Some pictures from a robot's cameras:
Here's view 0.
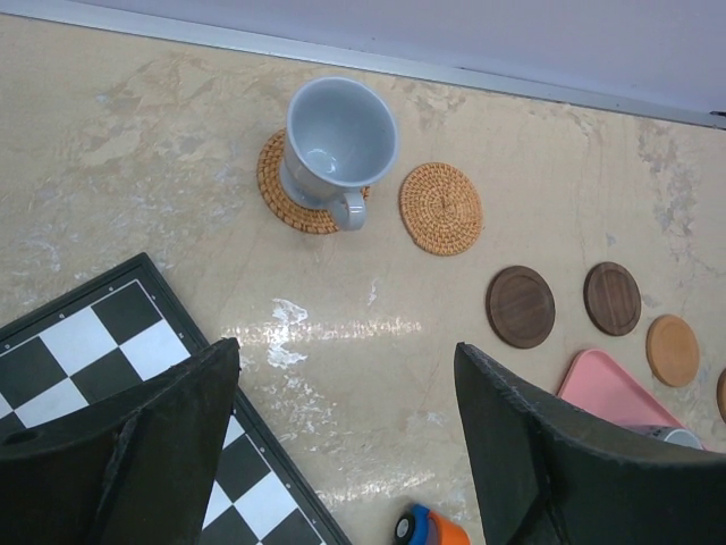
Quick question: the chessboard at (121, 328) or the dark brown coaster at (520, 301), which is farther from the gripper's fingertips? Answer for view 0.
the dark brown coaster

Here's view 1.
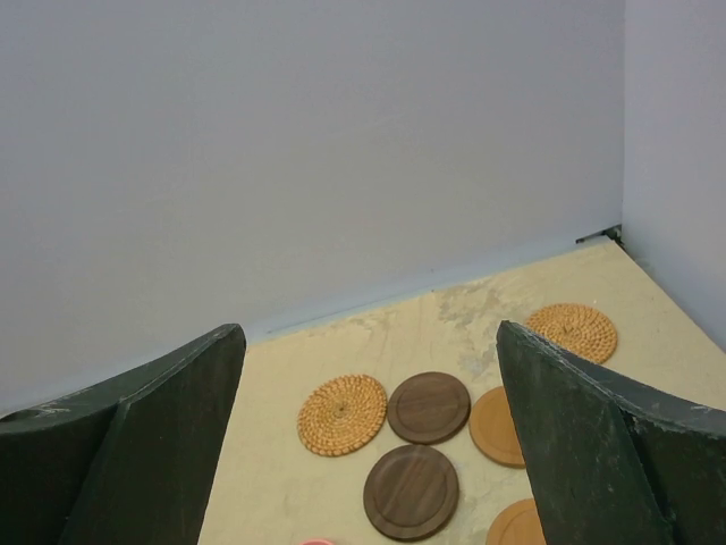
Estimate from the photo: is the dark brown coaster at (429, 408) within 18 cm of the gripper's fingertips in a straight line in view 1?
nope

